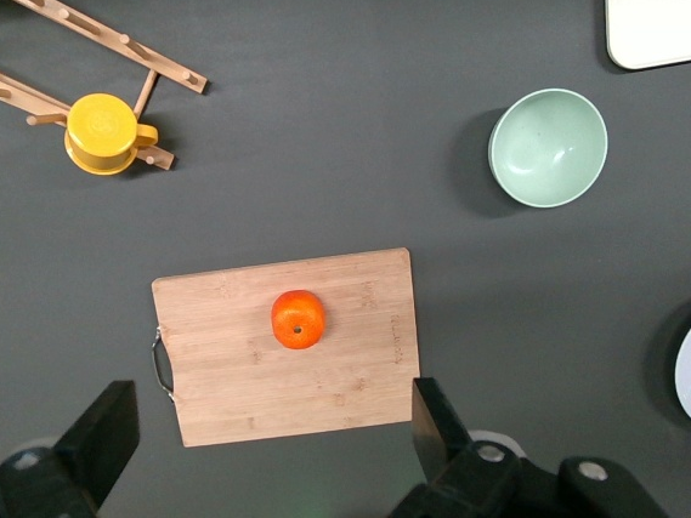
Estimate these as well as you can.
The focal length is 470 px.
Query: Real-world size check: is the orange at (298, 317) or the wooden cutting board at (244, 387) larger?
Result: wooden cutting board
Query: Keeping the wooden cutting board at (244, 387) where it is, which way must the pale-green bowl at (549, 141) be moved to reach it, right or left?
Result: left
Query: The pale-green bowl at (549, 141) is where the orange at (298, 317) has to end up. Which way does it move, left or right?
Result: right
Query: Which way does the pale-green bowl at (549, 141) have to go in the picture to reach the wooden cutting board at (244, 387)? Up or down?
Result: down
Query: If the robot picked up the pale-green bowl at (549, 141) and carried it over to the orange at (298, 317), would it move up or down in the image?
Result: down
